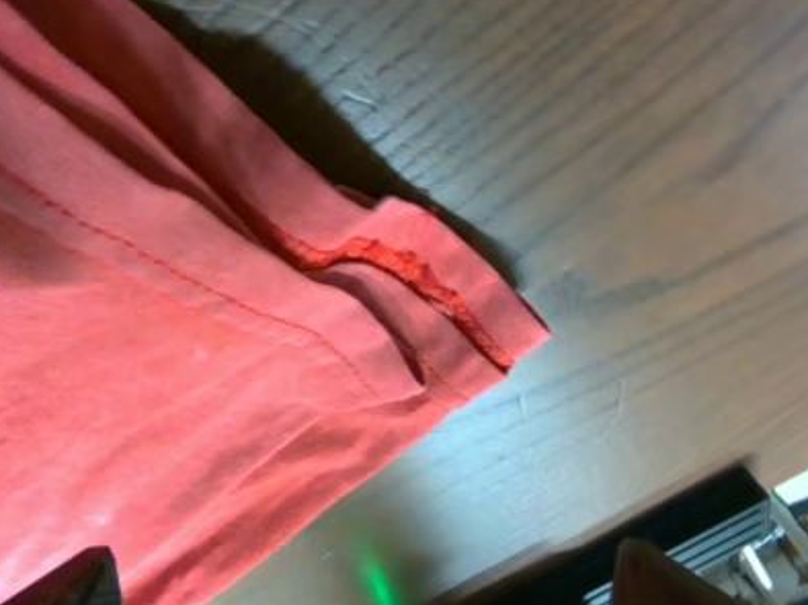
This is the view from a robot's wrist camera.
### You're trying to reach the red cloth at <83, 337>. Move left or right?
Left

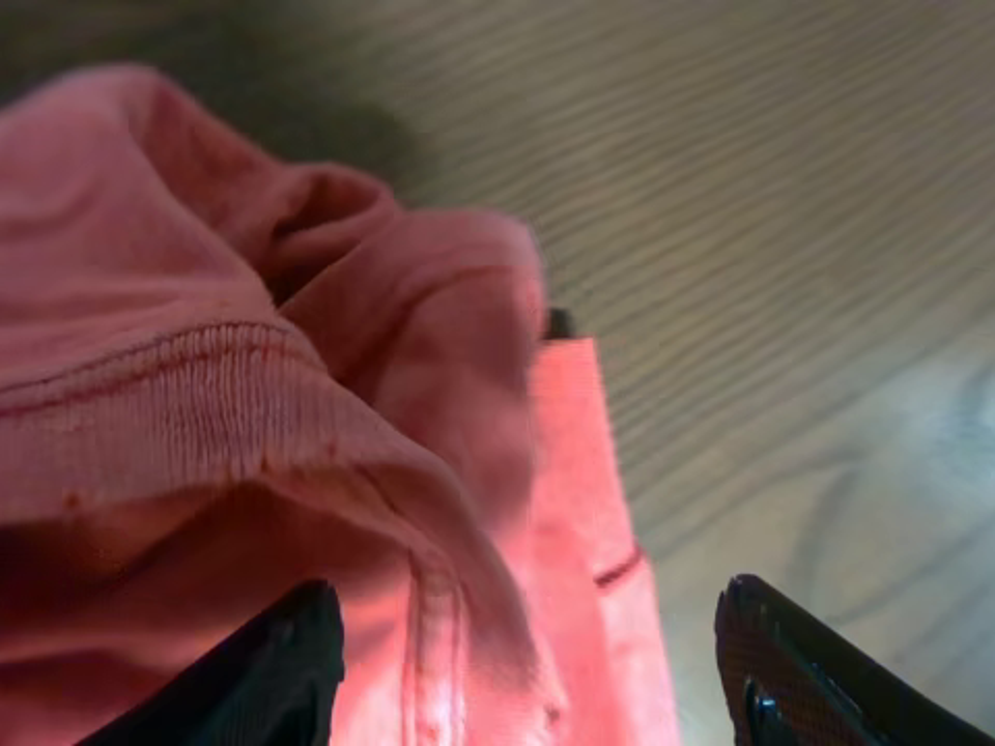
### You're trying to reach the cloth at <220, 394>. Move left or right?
Left

